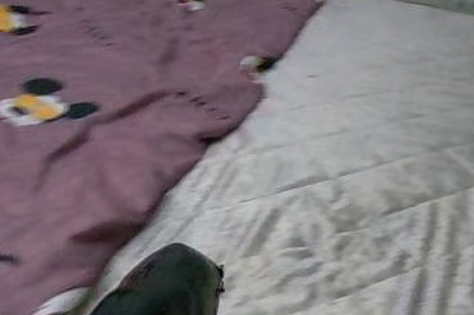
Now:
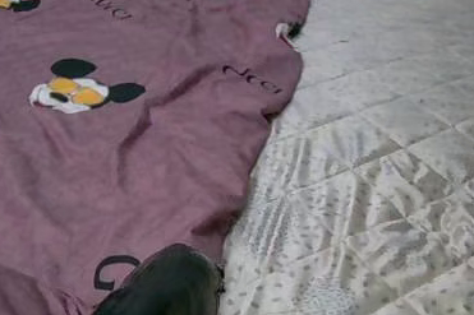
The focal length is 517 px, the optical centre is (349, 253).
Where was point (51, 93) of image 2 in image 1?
[12, 107]
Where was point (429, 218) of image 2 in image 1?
[332, 248]
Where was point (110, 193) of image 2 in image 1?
[22, 198]
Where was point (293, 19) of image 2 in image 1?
[265, 53]
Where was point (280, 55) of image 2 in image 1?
[239, 85]
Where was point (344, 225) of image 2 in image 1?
[240, 247]
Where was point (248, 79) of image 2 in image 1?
[198, 105]
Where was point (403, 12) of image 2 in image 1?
[384, 52]
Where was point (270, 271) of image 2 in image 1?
hidden
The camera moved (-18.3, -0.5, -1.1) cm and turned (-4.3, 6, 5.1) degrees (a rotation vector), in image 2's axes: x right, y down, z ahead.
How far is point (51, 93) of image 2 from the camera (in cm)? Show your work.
In image 1: (12, 107)
Lens distortion: small
Corrected for the turn = (12, 107) rotated by (4.3, -6, -5.1) degrees = (-96, 87)
Parallax in x = -96 − 51 = -147 px
Pixels from centre = -96 − 349 = -445 px
Depth = (focal length × move right − pixels from centre × move ahead) / parallax = (517 × (-18.3) − (-445) × (-1.1)) / (-147) = (-9461.1 − 489.5) / (-147) = -9950.6 / (-147) = 67.7 cm
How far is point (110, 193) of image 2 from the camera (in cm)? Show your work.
In image 1: (22, 198)
Lens distortion: small
Corrected for the turn = (22, 198) rotated by (4.3, -6, -5.1) degrees = (-69, 187)
Parallax in x = -69 − 110 = -179 px
Pixels from centre = -69 − 349 = -418 px
Depth = (focal length × move right − pixels from centre × move ahead) / parallax = (517 × (-18.3) − (-418) × (-1.1)) / (-179) = (-9461.1 − 459.8) / (-179) = -9920.9 / (-179) = 55.4 cm
